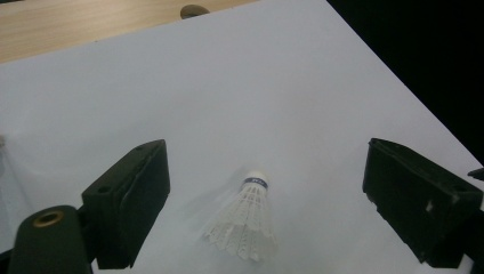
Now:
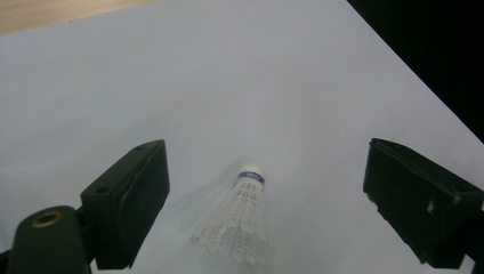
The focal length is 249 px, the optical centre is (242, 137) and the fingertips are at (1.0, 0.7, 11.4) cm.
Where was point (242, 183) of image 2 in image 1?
[248, 187]
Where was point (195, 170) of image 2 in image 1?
[205, 175]
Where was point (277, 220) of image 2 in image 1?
[280, 221]
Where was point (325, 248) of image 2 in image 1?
[324, 247]
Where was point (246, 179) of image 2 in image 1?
[251, 184]
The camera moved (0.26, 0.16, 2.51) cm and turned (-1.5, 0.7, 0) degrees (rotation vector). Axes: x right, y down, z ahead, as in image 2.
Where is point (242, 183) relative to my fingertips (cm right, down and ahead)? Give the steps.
Match in image 1: (248, 187)
Lens distortion: small
Corrected for the turn = (248, 187) rotated by (1.5, -0.7, 0) degrees = (245, 180)
Shift in x = 245 - 242 = 3 px, too small to triangulate
Depth by eye ≈ 22.0 cm
Right of the camera = (x - centre x) * depth / focal length = (242 - 242) * 22.0 / 249 = 0.0 cm
Down from the camera = (y - centre y) * depth / focal length = (183 - 137) * 22.0 / 249 = 4.1 cm
Offset = (right, down, depth) - fingertips = (0.0, 4.1, 22.0) - (1.0, 0.7, 11.4) = (-1.0, 3.4, 10.6) cm
If I closed now, would that point be between the fingertips? no
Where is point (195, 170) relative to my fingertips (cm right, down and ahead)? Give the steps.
Match in image 1: (205, 175)
Lens distortion: small
Corrected for the turn = (205, 175) rotated by (1.5, -0.7, 0) degrees = (202, 168)
Shift in x = 202 - 195 = 7 px, too small to triangulate
Depth by eye ≈ 23.3 cm
Right of the camera = (x - centre x) * depth / focal length = (195 - 242) * 23.3 / 249 = -4.4 cm
Down from the camera = (y - centre y) * depth / focal length = (170 - 137) * 23.3 / 249 = 3.1 cm
Offset = (right, down, depth) - fingertips = (-4.4, 3.1, 23.3) - (1.0, 0.7, 11.4) = (-5.4, 2.4, 11.9) cm
If I closed now, would that point be between the fingertips? no
